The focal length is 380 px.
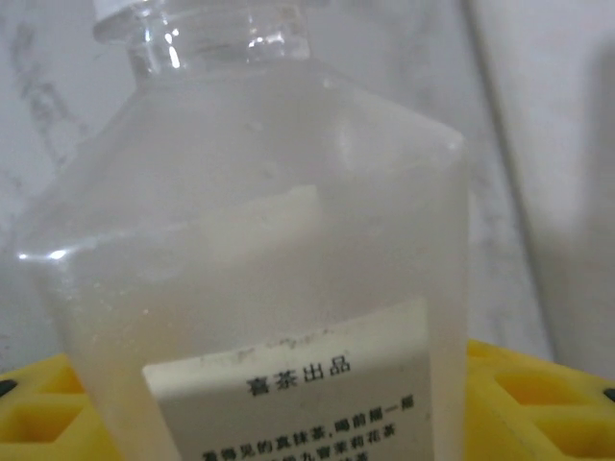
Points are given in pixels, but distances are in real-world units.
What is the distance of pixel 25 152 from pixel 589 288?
56.4 cm

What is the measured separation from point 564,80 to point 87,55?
384 millimetres

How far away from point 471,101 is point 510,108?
0.059 meters

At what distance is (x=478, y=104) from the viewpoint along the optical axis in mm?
373

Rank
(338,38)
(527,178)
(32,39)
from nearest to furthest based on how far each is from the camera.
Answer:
(32,39)
(338,38)
(527,178)

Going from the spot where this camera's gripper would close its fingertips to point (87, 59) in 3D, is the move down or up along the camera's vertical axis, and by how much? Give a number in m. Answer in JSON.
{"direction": "up", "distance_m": 0.124}

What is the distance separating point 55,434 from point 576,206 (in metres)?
0.483

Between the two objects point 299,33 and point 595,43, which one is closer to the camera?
point 299,33

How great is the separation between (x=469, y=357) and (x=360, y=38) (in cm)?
28.1

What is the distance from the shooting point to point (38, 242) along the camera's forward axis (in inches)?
7.63

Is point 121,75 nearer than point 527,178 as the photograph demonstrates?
Yes

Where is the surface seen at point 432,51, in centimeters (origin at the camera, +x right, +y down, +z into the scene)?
(11.3, -15.9, 33.4)

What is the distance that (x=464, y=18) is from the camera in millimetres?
349

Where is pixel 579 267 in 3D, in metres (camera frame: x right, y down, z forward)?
(0.327, 0.046, 0.444)

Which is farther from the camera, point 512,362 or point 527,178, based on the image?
point 527,178

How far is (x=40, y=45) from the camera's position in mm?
195

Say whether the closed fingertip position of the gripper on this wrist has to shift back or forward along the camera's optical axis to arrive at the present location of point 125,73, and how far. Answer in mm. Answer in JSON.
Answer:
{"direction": "forward", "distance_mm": 121}

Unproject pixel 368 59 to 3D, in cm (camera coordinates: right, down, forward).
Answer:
(5.0, -13.6, 30.0)

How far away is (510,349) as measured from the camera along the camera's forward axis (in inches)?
17.99

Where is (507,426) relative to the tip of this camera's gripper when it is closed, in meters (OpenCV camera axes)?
(0.029, 0.000, -0.039)

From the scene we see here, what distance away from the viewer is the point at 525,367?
0.227 feet

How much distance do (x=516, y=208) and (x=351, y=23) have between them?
0.289 metres

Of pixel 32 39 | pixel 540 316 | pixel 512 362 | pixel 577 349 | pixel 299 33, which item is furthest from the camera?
pixel 577 349

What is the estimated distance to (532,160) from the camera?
16.21 inches

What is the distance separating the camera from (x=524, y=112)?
387 mm

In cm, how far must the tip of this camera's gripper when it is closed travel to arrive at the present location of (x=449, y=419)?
4.3

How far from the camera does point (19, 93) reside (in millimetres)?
193
